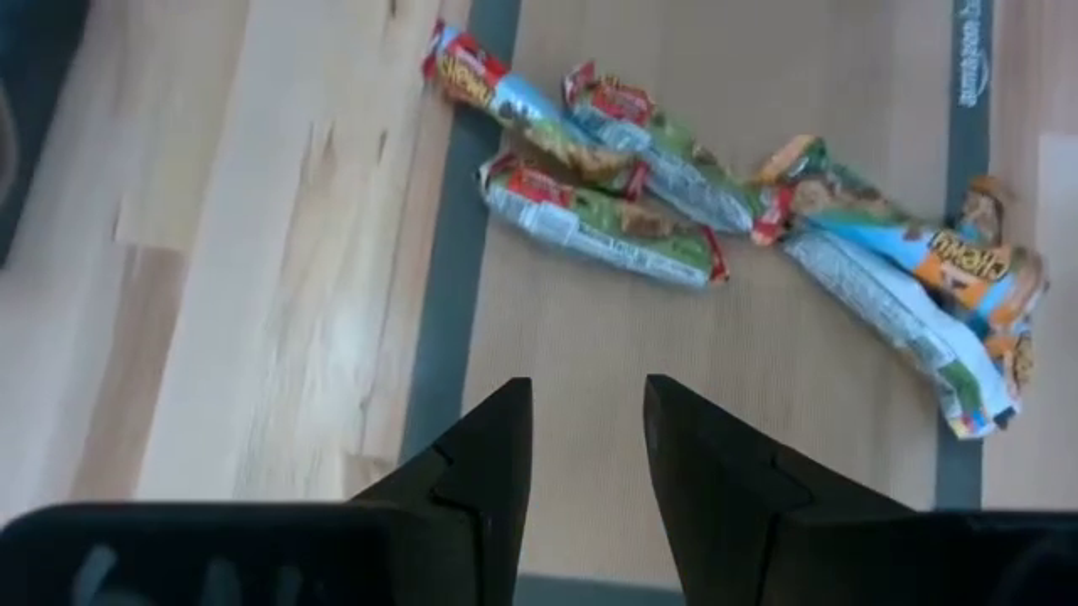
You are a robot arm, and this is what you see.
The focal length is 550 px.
- For the wrapper at column 585, row 221, is its width over 1 cm? Format: JSON
- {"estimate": true}
- Report the longest visible dimension of the wrapper at column 585, row 221. In centimetres, please. Format: JSON
- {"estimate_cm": 12.7}
